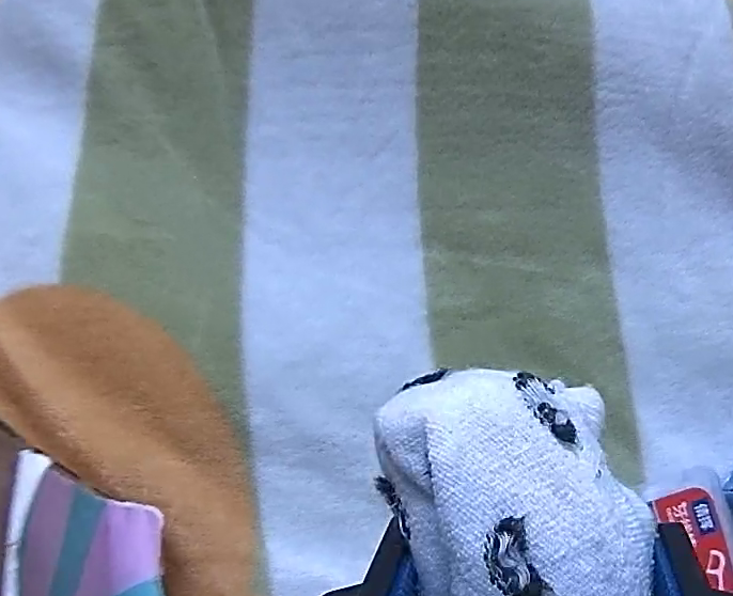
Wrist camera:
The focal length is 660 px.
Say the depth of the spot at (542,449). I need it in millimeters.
~102 mm

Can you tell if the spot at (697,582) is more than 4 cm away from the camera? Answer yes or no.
yes

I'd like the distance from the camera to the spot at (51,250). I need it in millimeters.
~225 mm

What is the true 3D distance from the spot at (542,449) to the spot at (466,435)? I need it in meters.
~0.013 m

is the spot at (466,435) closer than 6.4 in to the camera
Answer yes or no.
yes

